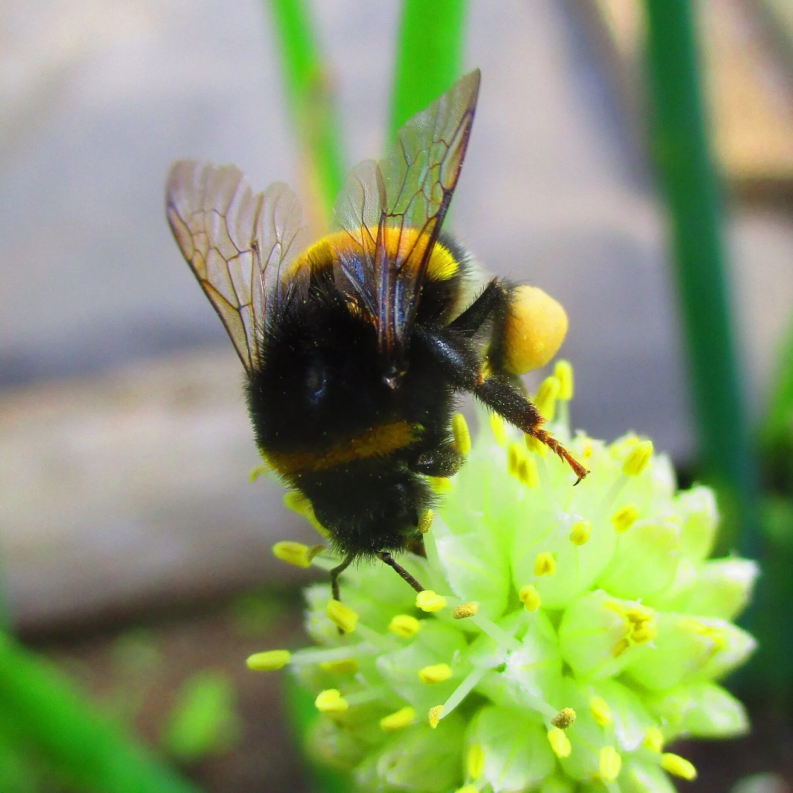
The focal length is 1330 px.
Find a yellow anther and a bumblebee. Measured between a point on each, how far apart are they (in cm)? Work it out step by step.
Yellow anther: at (296, 553), depth ≈ 5.5 cm
Bumblebee: at (361, 327), depth ≈ 4.8 cm
Offset in the image plane ≈ 0.9 cm
Depth offset = 5.5 - 4.8 = 0.7 cm
Distance = √(offset in the image plane² + depth offset²) = √(0.9² + 0.7²) = 1.1 cm
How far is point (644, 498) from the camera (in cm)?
5.4
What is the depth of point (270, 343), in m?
0.049
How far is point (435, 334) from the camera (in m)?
0.050
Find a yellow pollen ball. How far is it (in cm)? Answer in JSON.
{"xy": [532, 330], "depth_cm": 5.4}
